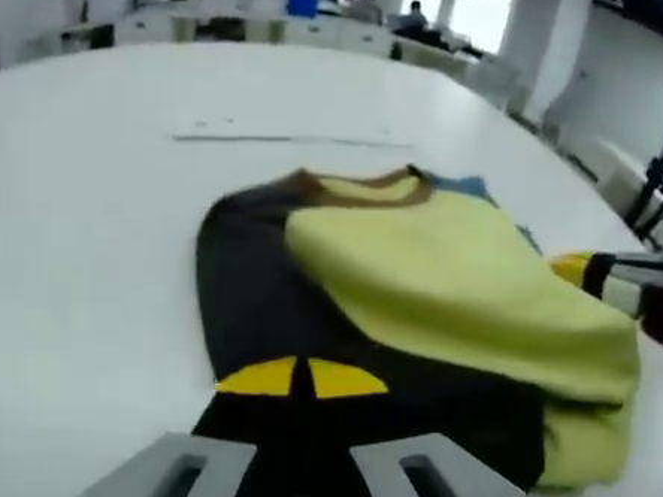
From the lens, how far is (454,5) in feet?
12.667

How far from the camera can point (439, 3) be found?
4.039 meters

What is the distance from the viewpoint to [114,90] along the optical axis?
14.90 inches

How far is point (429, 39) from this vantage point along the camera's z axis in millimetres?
2072

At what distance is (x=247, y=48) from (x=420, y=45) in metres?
1.920

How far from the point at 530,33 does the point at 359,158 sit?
13.837 feet

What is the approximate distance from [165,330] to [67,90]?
55.3 centimetres

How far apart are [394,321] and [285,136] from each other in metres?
0.253

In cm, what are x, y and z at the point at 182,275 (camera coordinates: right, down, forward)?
(-9.0, 1.7, 17.8)

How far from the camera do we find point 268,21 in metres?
1.795

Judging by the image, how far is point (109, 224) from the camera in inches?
7.52

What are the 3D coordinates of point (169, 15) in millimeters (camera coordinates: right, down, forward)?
(-1022, -1519, 1451)

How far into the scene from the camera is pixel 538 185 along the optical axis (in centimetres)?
39.9

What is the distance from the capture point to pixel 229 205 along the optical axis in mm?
210

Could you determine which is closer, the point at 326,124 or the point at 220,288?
the point at 220,288

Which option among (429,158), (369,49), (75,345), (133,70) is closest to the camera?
(75,345)

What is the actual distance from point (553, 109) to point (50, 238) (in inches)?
158.60

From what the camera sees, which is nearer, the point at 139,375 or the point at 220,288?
the point at 139,375

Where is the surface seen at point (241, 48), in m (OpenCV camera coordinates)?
(-0.213, -0.492, 0.646)

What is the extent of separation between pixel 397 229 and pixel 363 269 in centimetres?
4.7

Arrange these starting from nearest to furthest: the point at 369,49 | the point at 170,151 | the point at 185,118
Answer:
the point at 170,151 → the point at 185,118 → the point at 369,49

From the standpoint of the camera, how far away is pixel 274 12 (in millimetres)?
1736

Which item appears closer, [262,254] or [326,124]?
[262,254]
